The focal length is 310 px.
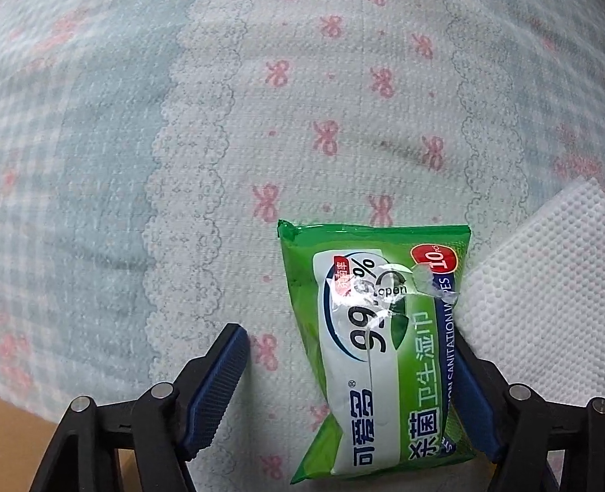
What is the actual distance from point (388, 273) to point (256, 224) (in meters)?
0.058

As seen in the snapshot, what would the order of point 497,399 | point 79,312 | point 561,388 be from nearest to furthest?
point 497,399, point 561,388, point 79,312

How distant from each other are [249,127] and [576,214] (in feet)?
0.494

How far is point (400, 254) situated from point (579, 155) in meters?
0.147

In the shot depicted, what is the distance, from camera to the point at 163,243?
0.406 feet

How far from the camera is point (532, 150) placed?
0.124 meters

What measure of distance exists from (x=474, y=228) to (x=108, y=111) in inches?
7.41

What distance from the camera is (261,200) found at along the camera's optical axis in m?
0.124

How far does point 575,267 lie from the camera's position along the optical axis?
97mm

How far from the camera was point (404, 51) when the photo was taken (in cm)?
12.6

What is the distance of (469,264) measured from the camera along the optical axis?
122 mm

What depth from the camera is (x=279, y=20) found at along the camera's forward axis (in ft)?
0.417

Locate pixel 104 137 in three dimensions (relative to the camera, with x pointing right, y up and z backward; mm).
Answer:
(-101, 53, -125)

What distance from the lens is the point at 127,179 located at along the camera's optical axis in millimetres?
125

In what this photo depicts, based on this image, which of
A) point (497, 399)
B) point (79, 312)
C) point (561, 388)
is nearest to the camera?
point (497, 399)

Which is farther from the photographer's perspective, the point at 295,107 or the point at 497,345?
the point at 295,107

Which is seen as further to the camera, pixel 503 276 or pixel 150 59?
pixel 150 59

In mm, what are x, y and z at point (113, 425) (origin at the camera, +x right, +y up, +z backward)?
(-54, -48, -64)

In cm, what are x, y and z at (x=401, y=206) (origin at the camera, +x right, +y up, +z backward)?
(4.1, 1.7, -12.4)

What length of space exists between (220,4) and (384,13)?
0.295 feet

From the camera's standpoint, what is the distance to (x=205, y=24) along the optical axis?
0.419 ft

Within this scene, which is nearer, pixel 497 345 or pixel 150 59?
pixel 497 345

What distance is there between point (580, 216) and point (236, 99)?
0.539 feet
